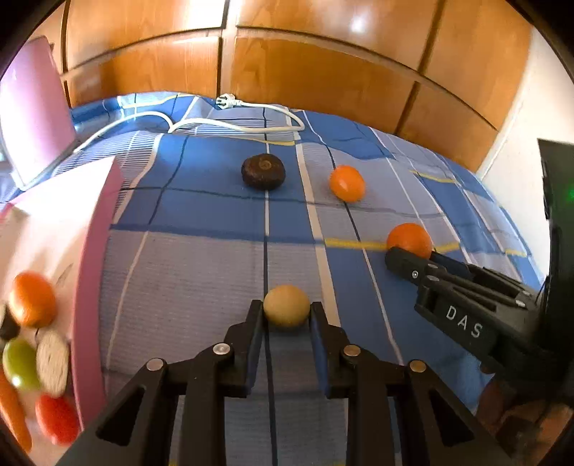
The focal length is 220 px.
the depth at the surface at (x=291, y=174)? 8.7 inches
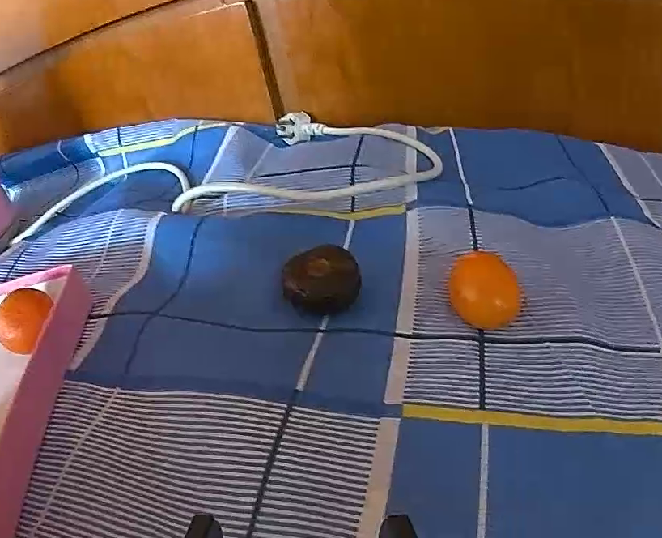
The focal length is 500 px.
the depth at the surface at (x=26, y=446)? 7.2 inches
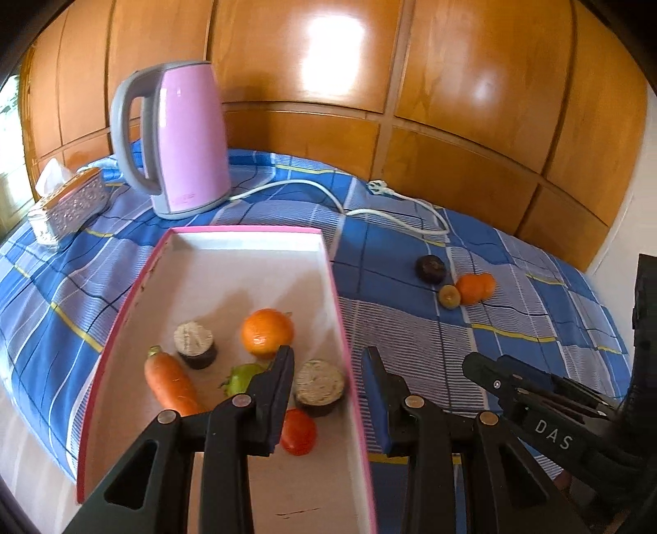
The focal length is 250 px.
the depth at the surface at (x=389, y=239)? 13.5 inches
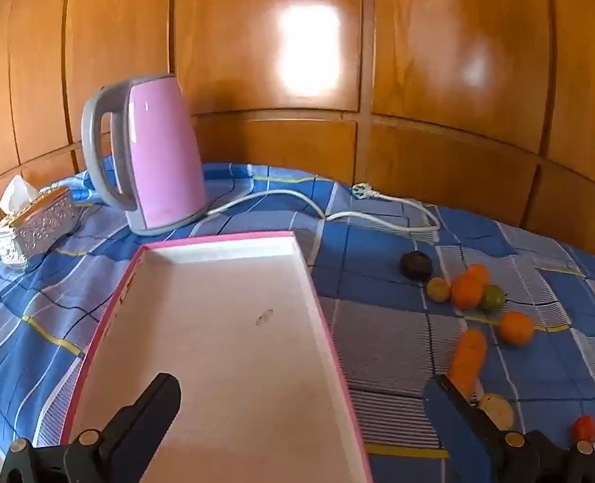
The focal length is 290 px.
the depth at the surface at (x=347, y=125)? 19.7 inches
